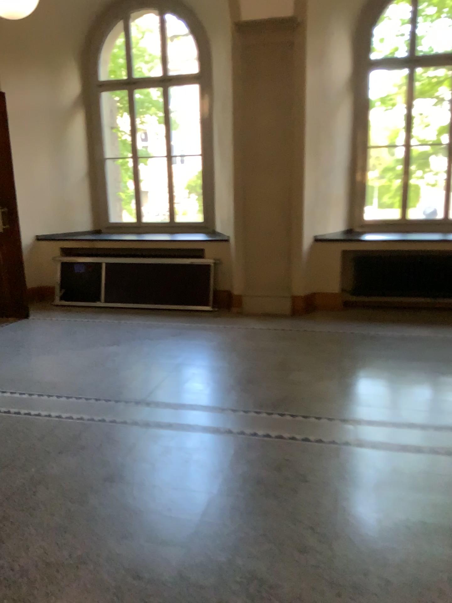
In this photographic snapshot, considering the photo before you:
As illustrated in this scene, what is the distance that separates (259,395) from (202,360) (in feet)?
3.03

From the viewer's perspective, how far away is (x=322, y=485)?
2520 mm

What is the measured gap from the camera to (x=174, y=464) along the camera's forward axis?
2750 mm

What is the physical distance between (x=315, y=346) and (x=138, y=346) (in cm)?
172

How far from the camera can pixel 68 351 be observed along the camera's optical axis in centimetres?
476

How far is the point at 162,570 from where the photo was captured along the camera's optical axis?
198cm

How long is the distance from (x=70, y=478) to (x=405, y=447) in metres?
1.88

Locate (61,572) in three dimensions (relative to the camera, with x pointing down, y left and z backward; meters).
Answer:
(1.10, 0.65, -1.97)

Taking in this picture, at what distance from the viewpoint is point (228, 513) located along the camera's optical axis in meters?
2.31

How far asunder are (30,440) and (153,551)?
1319mm

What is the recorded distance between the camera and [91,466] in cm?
274

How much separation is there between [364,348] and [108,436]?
261 cm

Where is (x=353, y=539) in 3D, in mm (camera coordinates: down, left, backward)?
(1047, -549, -2129)

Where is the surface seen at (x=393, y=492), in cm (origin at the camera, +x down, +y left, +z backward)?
(97, -83, -245)

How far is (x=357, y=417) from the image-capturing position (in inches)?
129

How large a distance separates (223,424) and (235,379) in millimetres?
786

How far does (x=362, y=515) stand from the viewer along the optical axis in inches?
89.7

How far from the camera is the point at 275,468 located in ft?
8.79
